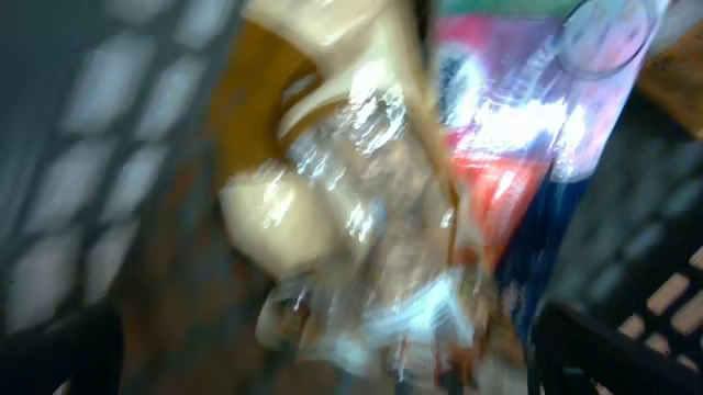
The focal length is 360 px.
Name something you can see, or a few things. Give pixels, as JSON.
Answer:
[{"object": "clear packet", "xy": [352, 221]}, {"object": "pink packet", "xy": [494, 142]}]

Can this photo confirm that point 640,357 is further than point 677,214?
No

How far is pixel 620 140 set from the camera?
0.805ft

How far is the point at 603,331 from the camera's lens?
0.235ft

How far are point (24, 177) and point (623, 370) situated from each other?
0.334m

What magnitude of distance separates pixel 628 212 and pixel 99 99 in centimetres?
37.8

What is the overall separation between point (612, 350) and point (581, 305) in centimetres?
23.5

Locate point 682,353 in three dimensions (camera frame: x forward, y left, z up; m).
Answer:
(0.247, -0.230, -0.109)

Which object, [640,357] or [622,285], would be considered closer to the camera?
[640,357]

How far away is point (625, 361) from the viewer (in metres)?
0.065

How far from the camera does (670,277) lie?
24.5 centimetres

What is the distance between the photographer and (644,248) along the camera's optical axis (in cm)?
24.8

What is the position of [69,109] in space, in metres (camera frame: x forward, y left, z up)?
(0.242, 0.194, 0.061)

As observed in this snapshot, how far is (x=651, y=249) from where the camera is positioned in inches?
9.71

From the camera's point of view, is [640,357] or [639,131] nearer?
[640,357]

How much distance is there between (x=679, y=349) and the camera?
0.813 feet

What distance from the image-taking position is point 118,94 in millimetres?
246

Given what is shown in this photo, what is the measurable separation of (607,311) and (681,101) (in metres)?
0.149
